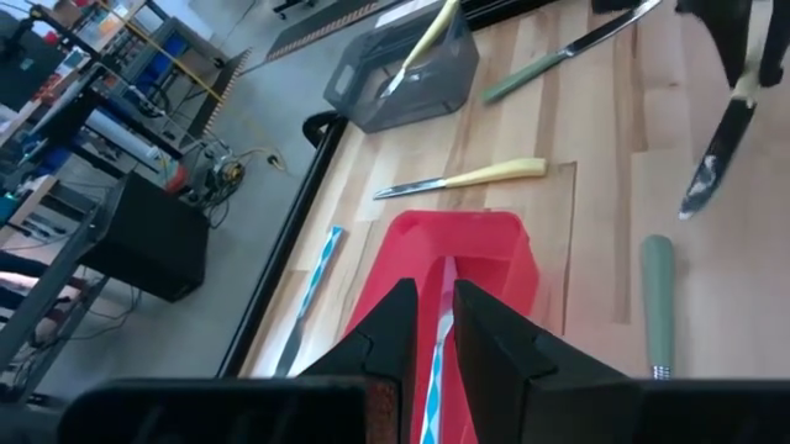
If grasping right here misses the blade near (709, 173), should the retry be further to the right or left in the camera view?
right
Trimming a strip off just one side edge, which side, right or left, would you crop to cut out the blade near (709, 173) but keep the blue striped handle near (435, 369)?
right
